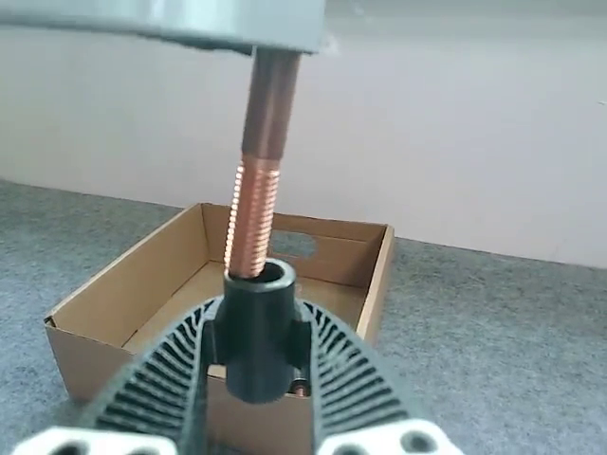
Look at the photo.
how much farther the point at (135,299) is than the bolt located at (248,218): 0.248 m
the point at (444,264) z distance from camera: 0.424 m
distance from the bolt located at (248,218) to the point at (135,299): 0.282 m
